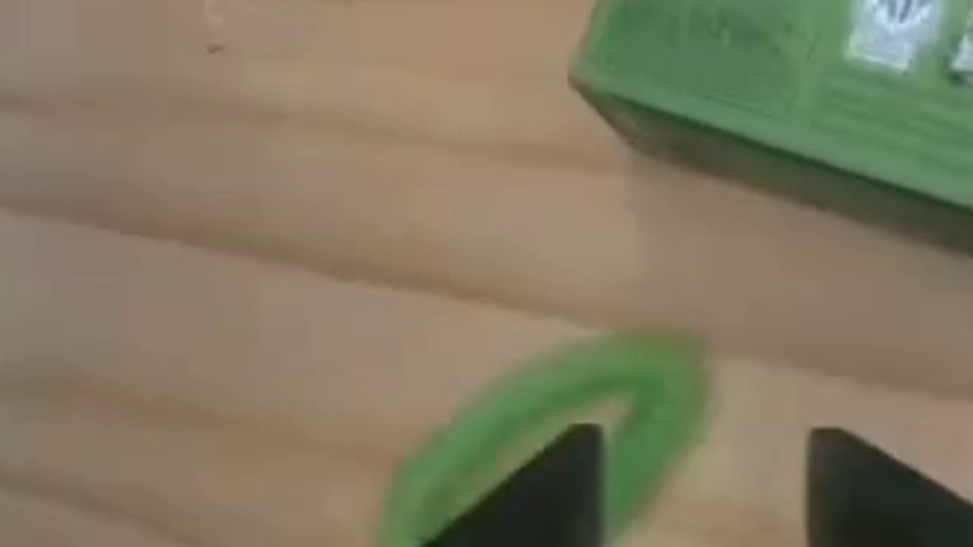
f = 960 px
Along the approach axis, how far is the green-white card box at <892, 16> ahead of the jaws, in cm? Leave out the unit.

4

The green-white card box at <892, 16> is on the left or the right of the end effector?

right

